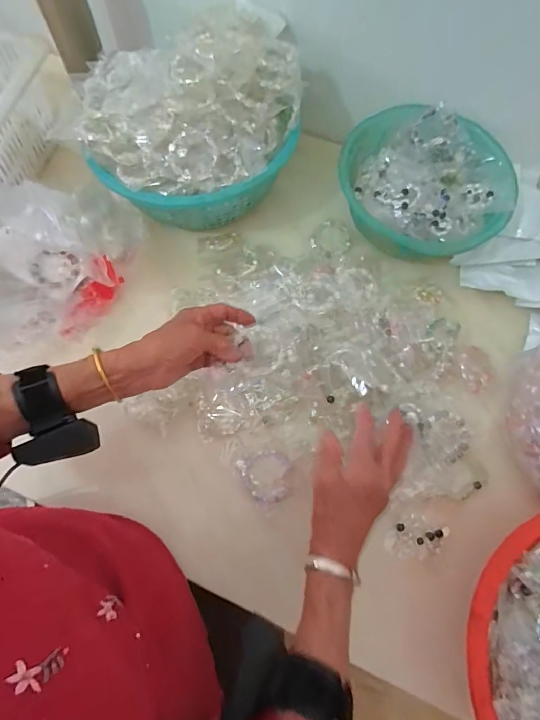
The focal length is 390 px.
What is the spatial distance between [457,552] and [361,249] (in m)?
0.415

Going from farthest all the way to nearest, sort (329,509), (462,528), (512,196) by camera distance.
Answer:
(512,196) > (462,528) > (329,509)

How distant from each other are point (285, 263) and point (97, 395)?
318 mm

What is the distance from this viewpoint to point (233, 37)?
0.498 metres

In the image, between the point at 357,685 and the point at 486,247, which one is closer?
the point at 486,247

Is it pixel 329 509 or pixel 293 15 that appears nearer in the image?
pixel 329 509

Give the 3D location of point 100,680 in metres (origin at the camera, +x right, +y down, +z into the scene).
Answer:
(-0.095, 0.180, 0.220)

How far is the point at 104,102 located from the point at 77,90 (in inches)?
2.51

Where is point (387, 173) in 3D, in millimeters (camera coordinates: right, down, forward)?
(161, -255, 534)

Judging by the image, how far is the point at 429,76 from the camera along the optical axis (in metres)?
0.799

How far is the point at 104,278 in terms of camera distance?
46.0 cm

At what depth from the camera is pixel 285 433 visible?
1.585ft

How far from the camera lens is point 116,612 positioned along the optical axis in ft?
0.924

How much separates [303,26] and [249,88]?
227 mm

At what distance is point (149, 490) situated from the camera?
517 millimetres

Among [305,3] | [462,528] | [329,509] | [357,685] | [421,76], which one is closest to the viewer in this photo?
[329,509]

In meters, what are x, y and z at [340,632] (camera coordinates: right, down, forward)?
(0.057, 0.221, 0.318)

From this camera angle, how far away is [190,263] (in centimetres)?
58.0

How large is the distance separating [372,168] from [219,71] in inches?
9.48

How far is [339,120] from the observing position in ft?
2.429

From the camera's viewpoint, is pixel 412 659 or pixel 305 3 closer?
pixel 412 659

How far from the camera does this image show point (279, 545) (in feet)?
1.440

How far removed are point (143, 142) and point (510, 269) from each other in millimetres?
526
